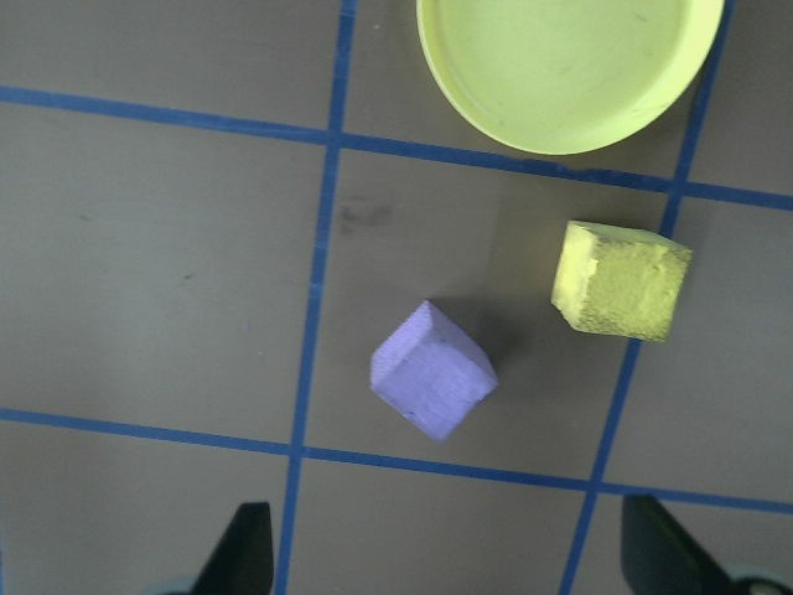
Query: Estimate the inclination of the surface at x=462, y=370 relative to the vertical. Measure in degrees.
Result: 88
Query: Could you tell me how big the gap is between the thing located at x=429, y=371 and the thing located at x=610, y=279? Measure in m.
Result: 0.056
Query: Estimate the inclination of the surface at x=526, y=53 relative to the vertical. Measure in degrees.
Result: 88
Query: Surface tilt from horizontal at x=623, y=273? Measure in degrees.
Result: 2
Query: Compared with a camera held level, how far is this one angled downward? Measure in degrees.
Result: 74
